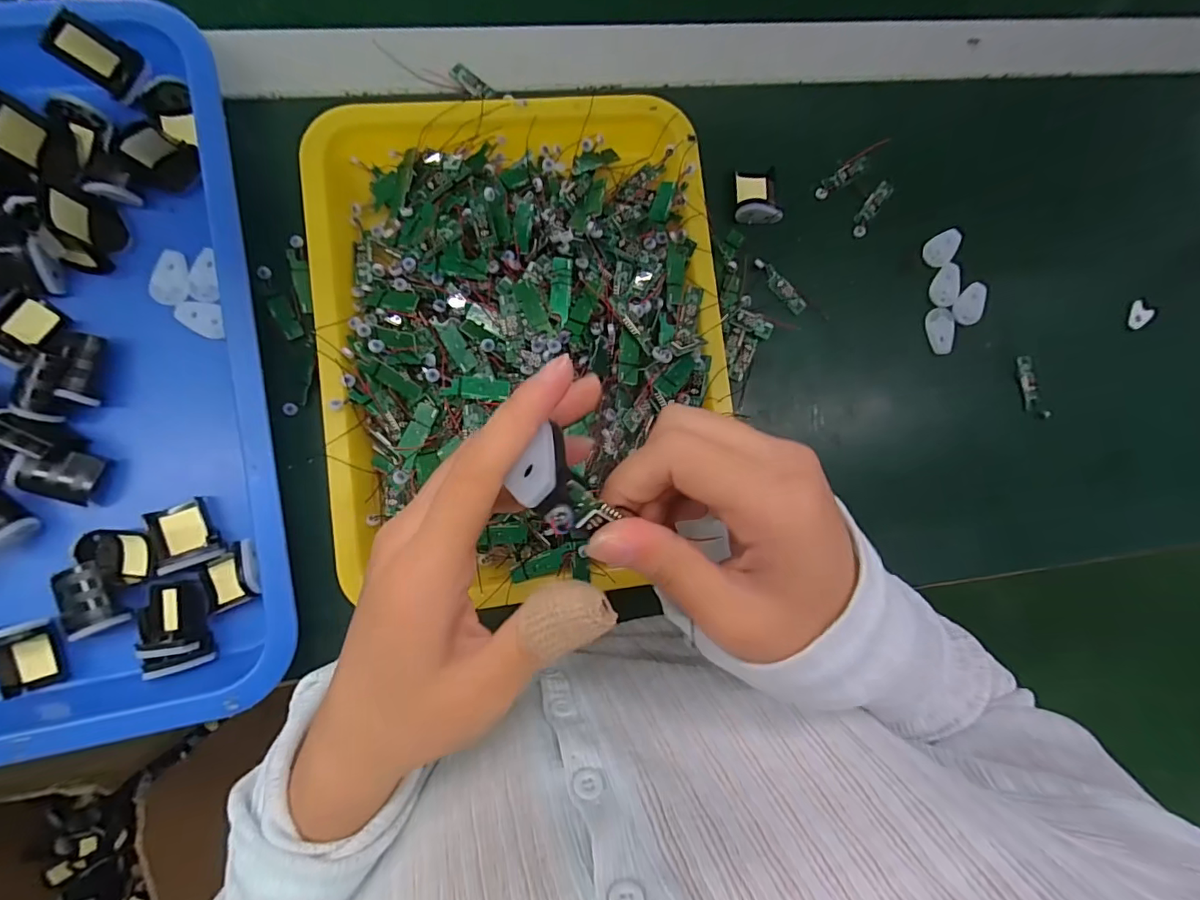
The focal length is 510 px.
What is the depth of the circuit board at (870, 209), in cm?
40.1
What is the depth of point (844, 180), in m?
0.396
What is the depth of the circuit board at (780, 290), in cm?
38.6
